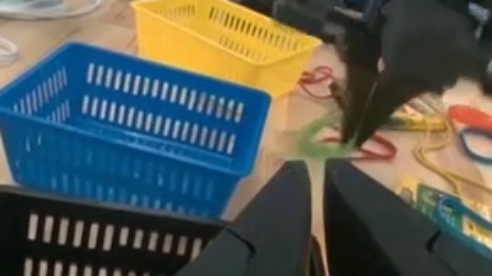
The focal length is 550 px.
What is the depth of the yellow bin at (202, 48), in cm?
49.7
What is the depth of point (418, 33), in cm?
32.5
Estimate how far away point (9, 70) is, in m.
0.458
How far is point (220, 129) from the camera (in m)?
0.402
